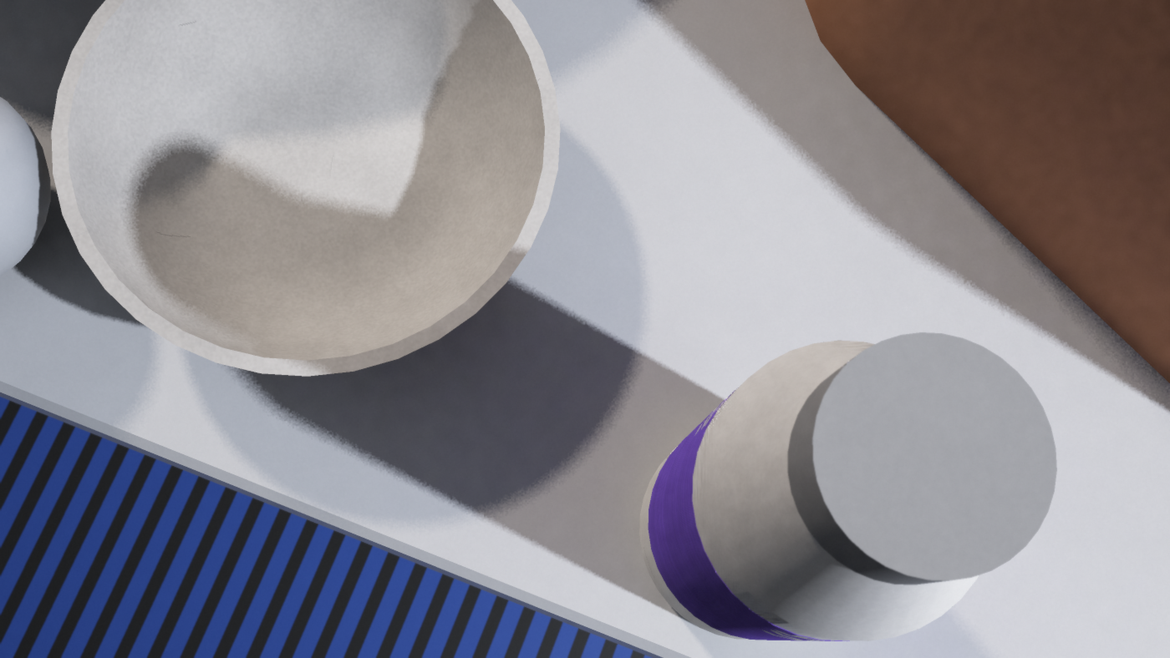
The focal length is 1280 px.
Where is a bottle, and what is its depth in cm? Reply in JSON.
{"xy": [850, 491], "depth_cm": 15.2}
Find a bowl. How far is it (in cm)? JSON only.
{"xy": [305, 170], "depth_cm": 27.1}
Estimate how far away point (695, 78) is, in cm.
28.8
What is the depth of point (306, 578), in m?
1.172
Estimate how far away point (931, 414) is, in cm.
15.5
